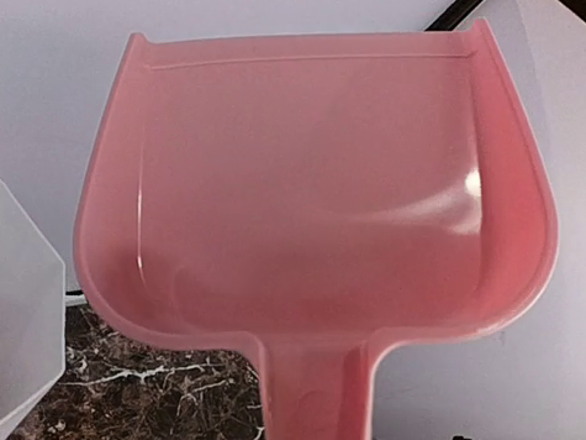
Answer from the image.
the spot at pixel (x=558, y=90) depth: 65.3 cm.
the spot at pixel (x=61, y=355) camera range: 21.0 cm.
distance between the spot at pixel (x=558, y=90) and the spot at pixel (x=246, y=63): 73.0 cm.
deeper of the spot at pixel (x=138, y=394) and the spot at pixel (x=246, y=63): The spot at pixel (x=138, y=394).
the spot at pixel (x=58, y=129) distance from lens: 39.0 cm.
